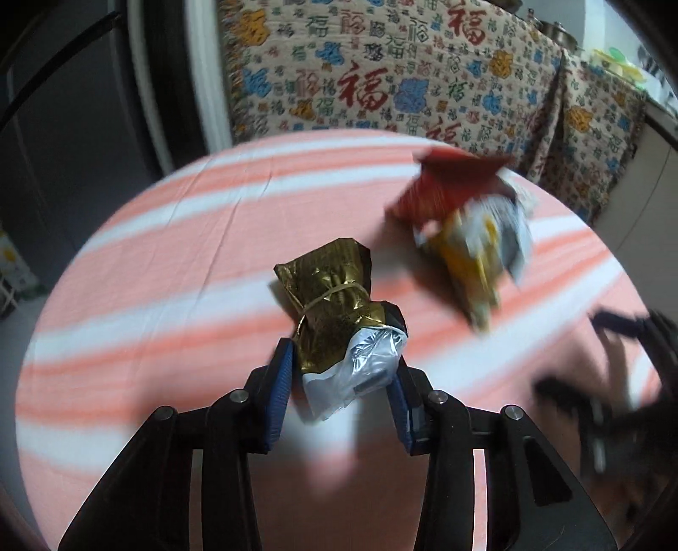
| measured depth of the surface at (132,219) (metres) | 0.179 |
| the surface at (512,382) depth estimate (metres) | 0.109 |
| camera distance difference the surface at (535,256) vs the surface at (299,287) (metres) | 0.049 |
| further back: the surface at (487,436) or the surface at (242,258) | surface at (242,258) |
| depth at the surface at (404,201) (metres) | 0.154 |
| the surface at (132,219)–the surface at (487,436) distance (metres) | 0.283 |
